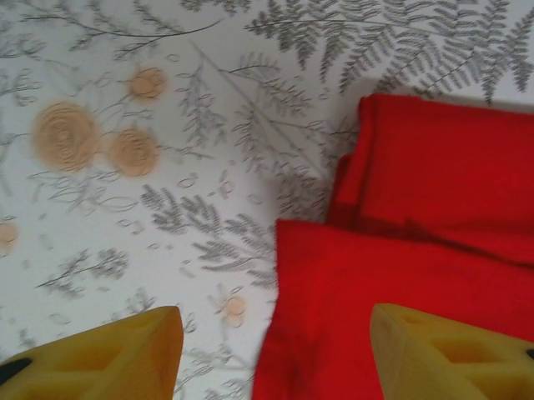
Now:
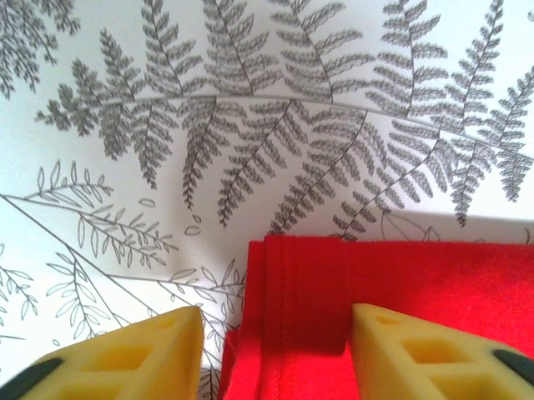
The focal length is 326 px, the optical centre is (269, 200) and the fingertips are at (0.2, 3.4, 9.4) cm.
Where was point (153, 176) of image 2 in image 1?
[304, 63]
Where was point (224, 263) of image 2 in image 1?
[340, 118]
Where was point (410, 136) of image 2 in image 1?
[455, 48]
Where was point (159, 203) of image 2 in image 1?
[306, 79]
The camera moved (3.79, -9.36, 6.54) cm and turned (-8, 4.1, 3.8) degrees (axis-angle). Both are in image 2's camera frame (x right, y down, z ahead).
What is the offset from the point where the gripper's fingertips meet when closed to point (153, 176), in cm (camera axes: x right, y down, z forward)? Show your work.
Match in image 1: (304, 63)
Lens distortion: small
With the camera's turn undone = (304, 63) rotated by (8, -4.1, -3.8) degrees = (271, 5)
Shift in y = 5 − 176 = -171 px
Pixels from centre = 5 − 200 = -195 px
Depth = (focal length × move down − pixels from centre × move ahead) / shift = (326 × (-9.36) − (-195) × 6.54) / (-171) = (-3051.36 − (-1275.3)) / (-171) = -1776.06 / (-171) = 10.4 cm
Right of the camera = (x − centre x) × depth / focal length = (153 − 269) × 10.4 / 326 = -3.7 cm
Down from the camera = (y − centre y) × depth / focal length = (176 − 200) × 10.4 / 326 = -0.8 cm
From the fingertips = (right, down, depth) − fingertips = (-3.7, -0.8, 10.4) − (0.2, 3.4, 9.4) = (-3.9, -4.2, 1.0) cm
Between the fingers? no
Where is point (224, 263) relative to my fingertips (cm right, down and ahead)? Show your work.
Match in image 1: (340, 118)
Lens distortion: small
With the camera's turn undone = (340, 118) rotated by (8, -4.1, -3.8) degrees = (311, 65)
Shift in y = 65 − 263 = -198 px
Pixels from centre = 65 − 200 = -135 px
Depth = (focal length × move down − pixels from centre × move ahead) / shift = (326 × (-9.36) − (-135) × 6.54) / (-198) = (-3051.36 − (-882.9)) / (-198) = -2168.46 / (-198) = 11.0 cm
Right of the camera = (x − centre x) × depth / focal length = (224 − 269) × 11.0 / 326 = -1.5 cm
Down from the camera = (y − centre y) × depth / focal length = (263 − 200) × 11.0 / 326 = 2.1 cm
From the fingertips = (right, down, depth) − fingertips = (-1.5, 2.1, 11.0) − (0.2, 3.4, 9.4) = (-1.7, -1.3, 1.6) cm
Between the fingers? no
